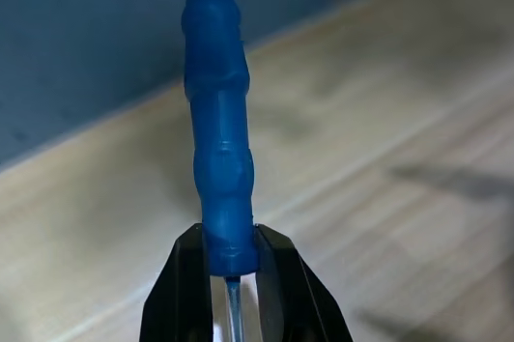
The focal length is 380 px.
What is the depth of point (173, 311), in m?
0.09
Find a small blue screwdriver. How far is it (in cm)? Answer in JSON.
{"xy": [220, 139], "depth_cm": 12.8}
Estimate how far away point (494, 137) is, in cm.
20.8
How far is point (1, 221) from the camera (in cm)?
19.9
